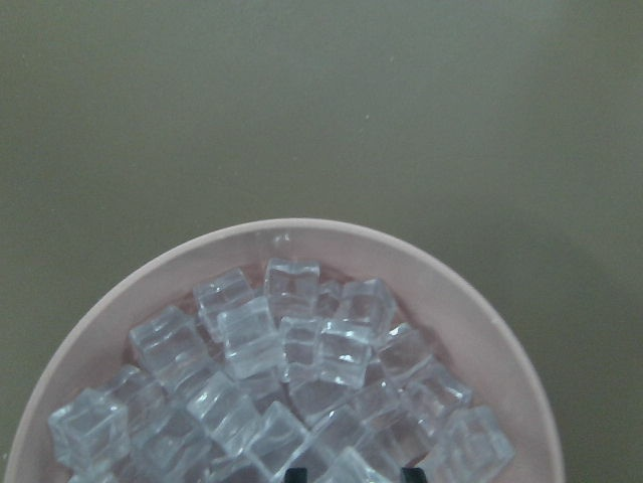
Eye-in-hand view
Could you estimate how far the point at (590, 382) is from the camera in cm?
27.1 cm
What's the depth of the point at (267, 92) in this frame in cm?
29.1 cm
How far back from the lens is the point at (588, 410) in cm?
26.8 cm
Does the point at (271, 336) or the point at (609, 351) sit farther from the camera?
the point at (609, 351)
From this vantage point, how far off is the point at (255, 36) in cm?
29.7 cm
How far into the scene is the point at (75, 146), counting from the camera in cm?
28.0 cm
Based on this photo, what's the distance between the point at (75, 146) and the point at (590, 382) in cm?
33.4 cm
